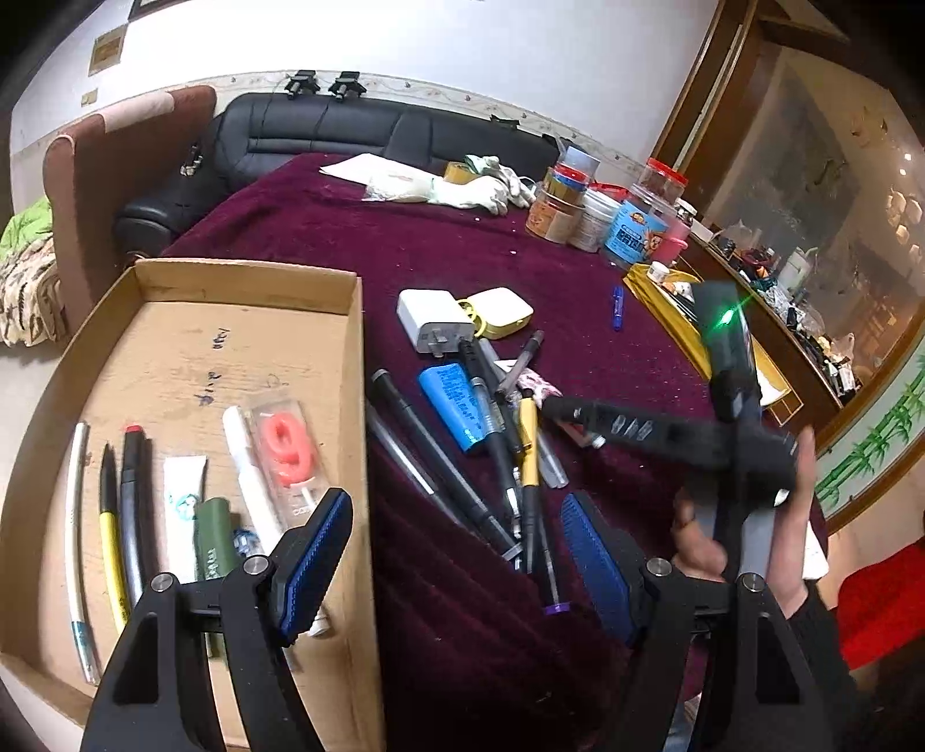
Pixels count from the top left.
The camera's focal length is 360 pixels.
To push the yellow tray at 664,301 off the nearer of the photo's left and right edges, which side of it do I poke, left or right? left
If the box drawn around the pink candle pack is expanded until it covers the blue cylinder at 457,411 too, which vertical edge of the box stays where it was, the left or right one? left
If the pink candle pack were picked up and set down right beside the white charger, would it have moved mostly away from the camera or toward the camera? away from the camera
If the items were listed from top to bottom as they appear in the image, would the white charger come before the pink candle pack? yes
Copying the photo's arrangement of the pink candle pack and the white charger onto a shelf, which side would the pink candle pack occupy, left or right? left
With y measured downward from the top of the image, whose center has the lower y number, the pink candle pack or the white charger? the white charger
